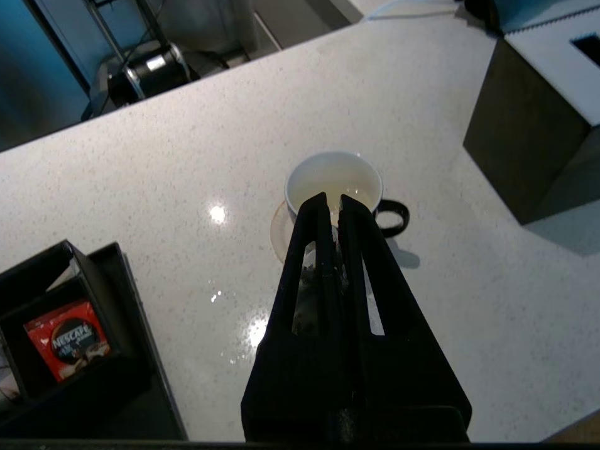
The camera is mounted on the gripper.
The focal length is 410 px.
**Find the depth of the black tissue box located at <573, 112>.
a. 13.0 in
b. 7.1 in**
a.

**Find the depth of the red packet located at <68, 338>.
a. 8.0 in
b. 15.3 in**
b.

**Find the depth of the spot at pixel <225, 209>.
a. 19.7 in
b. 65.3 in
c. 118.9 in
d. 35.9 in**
a.

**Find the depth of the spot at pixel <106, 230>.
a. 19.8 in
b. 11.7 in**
a.

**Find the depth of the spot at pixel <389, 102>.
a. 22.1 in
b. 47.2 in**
a.

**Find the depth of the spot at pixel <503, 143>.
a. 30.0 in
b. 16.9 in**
b.

